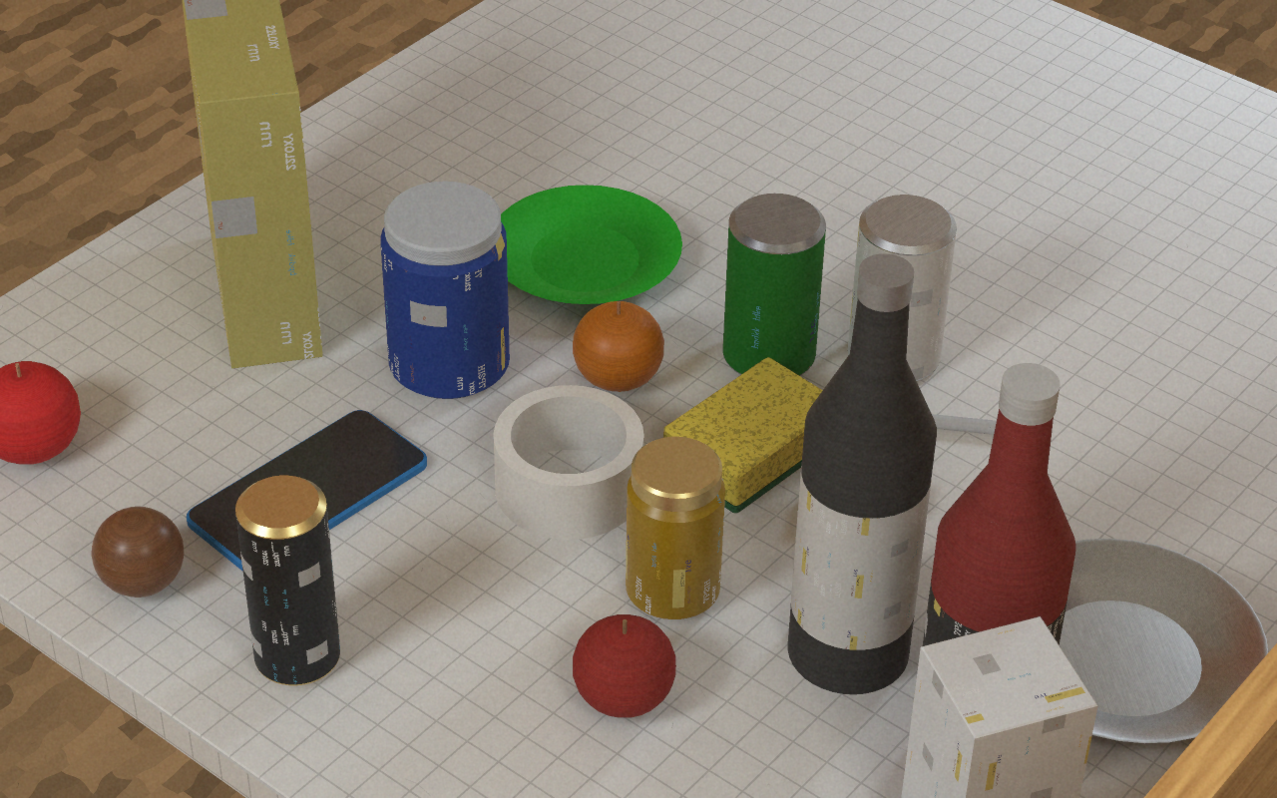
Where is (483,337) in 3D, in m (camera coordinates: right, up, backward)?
(-0.106, 0.042, -1.704)

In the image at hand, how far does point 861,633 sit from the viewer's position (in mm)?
1499

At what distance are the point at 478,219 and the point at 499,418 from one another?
135mm

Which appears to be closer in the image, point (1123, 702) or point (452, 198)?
point (1123, 702)

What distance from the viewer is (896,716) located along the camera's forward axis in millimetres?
1522

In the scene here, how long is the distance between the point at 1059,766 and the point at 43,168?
241.2 centimetres

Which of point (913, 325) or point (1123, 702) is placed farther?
point (913, 325)

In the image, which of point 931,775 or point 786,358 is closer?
point 931,775

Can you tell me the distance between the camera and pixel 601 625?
1.500 meters

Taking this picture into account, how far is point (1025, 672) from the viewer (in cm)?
130.0

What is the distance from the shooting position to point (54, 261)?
3.271 metres

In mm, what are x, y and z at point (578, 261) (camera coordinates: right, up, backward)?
(-45, 101, -1847)

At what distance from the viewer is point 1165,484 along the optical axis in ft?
5.515

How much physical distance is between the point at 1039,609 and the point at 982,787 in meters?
0.114

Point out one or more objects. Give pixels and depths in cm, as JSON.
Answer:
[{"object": "phone", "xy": [329, 460], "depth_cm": 167.5}]

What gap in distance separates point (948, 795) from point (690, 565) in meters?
0.279

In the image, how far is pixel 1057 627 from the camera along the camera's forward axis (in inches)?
54.53

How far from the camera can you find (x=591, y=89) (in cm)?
202.4
